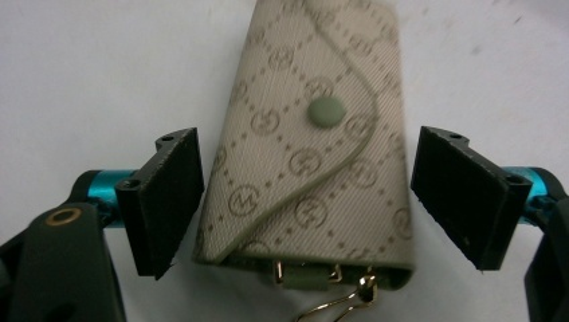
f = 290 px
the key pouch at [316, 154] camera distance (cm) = 7.5
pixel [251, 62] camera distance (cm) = 9.7
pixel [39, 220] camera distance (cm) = 6.1
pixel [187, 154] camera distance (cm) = 8.6
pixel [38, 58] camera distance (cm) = 13.1
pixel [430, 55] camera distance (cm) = 13.1
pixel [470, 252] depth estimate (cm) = 7.5
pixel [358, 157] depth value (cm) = 8.1
